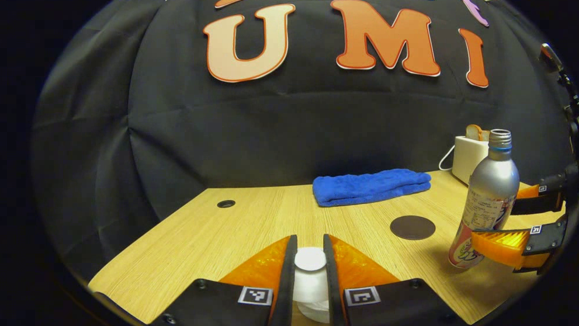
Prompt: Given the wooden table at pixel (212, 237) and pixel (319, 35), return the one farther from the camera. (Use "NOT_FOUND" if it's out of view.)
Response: pixel (319, 35)

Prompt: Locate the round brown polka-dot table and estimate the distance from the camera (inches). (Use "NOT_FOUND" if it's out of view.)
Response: NOT_FOUND

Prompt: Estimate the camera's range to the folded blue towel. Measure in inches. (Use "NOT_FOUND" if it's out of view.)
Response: 20.0

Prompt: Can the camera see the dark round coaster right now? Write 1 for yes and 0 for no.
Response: 1

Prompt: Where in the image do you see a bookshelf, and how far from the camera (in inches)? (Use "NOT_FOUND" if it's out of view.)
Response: NOT_FOUND

